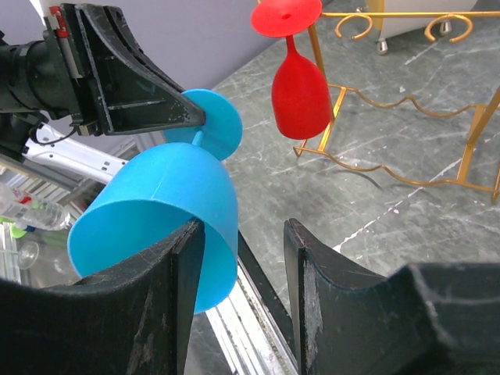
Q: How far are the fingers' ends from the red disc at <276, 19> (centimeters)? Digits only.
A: 25.9
